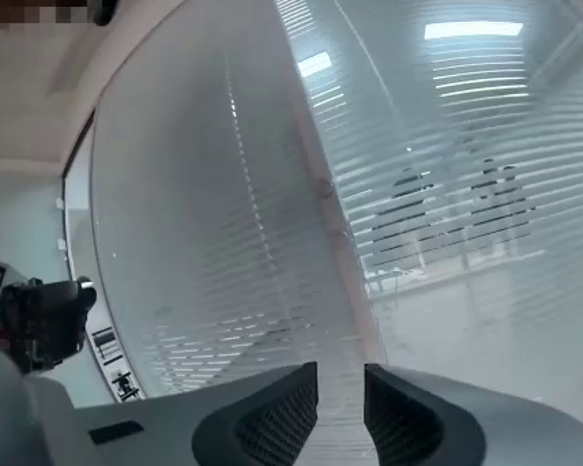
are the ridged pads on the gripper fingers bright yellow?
no, they're black

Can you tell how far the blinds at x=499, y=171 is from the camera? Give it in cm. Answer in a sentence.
Relative to the camera, the blinds at x=499, y=171 sits at a depth of 23.7 centimeters.

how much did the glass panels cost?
i can't tell the price of the glass from a photo.

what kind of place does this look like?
indoors, by glass panels with striped blinds

